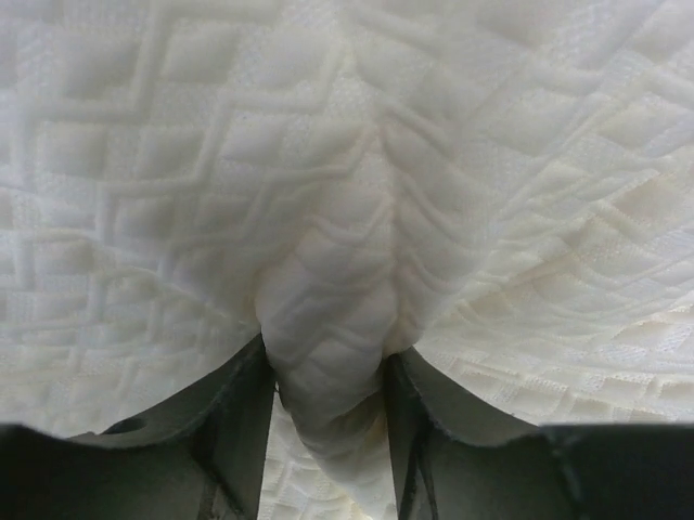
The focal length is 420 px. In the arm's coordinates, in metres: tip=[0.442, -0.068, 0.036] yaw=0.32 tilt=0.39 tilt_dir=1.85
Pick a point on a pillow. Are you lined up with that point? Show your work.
Pillow: pixel (332, 326)
Going straight down, the gripper lands at: (330, 333)
Offset right in the picture ~ 0.002 m
Offset up in the picture ~ 0.021 m
Picture right, in the arm's axes = (cos(yaw), sin(yaw)) = (cos(0.32), sin(0.32)) = (0.949, 0.315)
Picture up, in the arm's axes = (-sin(yaw), cos(yaw)) = (-0.315, 0.949)
Move = offset right * picture right + offset up * picture up = 0.002 * (0.949, 0.315) + 0.021 * (-0.315, 0.949) = (-0.005, 0.021) m
New position = tip + move = (0.442, -0.068) + (-0.005, 0.021) = (0.437, -0.047) m
Distance to move = sqrt((-0.005)**2 + 0.021**2) = 0.022 m
Lined up (within 0.02 m)? 0.022 >= 0.02, so no
